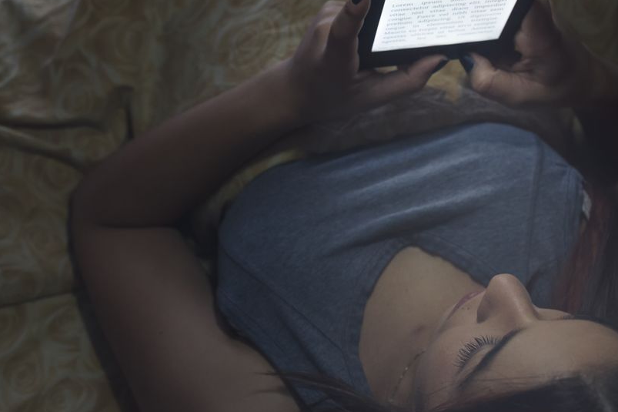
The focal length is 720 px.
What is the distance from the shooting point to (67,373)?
834mm

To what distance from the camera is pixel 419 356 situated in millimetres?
617

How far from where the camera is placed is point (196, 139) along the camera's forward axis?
77cm

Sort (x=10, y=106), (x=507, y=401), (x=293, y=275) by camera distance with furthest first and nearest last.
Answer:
(x=10, y=106) > (x=293, y=275) > (x=507, y=401)

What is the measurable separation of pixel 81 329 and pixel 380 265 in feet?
1.32

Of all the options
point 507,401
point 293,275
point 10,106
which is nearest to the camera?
point 507,401

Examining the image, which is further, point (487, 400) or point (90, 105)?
point (90, 105)

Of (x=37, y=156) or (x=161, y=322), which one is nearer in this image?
(x=161, y=322)

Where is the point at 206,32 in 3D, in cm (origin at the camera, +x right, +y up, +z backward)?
(-13, 22, -91)

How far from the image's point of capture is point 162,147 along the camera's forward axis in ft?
2.54

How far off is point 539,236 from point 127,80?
0.53 metres

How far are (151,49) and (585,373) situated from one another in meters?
0.65

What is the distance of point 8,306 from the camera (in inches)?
34.1

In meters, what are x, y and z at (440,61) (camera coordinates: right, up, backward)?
(0.13, 0.15, -0.73)

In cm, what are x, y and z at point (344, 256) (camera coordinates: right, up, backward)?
(3, -5, -70)

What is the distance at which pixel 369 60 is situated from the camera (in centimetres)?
71

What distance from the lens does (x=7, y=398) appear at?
2.63 ft

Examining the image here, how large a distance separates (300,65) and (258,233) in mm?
176

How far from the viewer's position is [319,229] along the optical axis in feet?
2.37

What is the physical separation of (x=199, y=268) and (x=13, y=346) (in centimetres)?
25

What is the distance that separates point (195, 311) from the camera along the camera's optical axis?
0.73 m

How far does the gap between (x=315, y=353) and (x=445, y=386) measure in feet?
0.47
